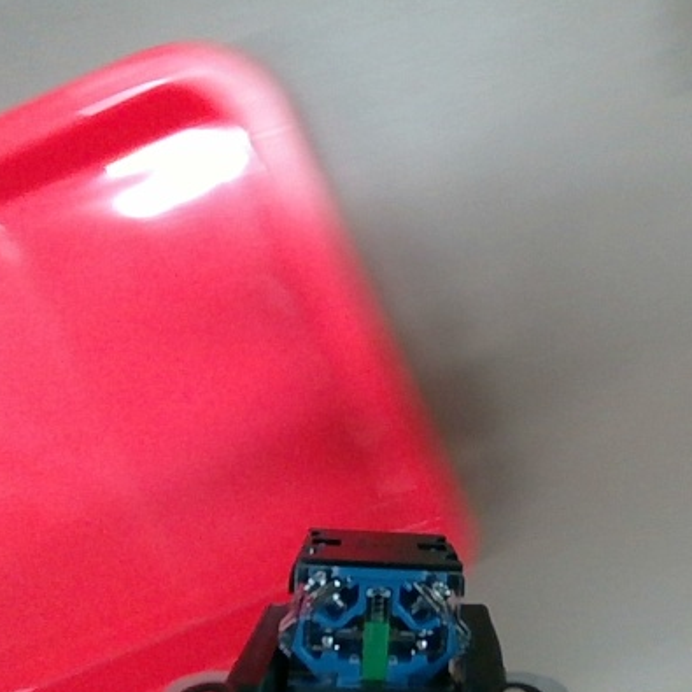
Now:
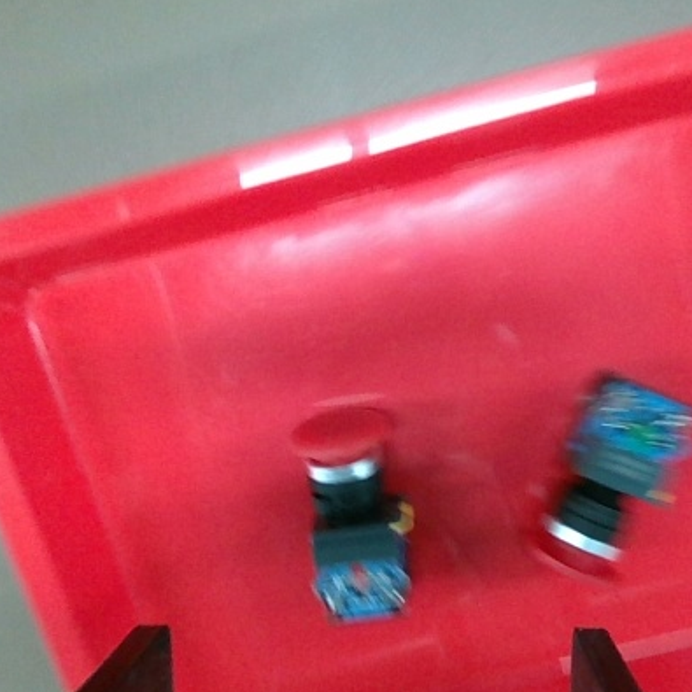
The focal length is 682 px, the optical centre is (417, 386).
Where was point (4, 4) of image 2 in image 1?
out of view
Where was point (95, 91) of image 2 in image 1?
out of view
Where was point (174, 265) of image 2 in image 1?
out of view
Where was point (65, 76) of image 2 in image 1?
out of view
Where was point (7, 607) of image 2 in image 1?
out of view
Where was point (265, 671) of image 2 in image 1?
out of view
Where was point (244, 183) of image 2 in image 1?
out of view
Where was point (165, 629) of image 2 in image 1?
on the gripper
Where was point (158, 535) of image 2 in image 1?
out of view
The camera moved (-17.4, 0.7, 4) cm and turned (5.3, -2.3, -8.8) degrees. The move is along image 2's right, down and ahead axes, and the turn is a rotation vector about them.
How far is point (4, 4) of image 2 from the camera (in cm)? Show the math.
Same point in image 1: out of view, so can't triangulate
Depth by eye ≈ 25.1 cm
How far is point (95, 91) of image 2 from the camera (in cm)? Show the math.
Same point in image 1: out of view, so can't triangulate
Depth by eye ≈ 25.8 cm
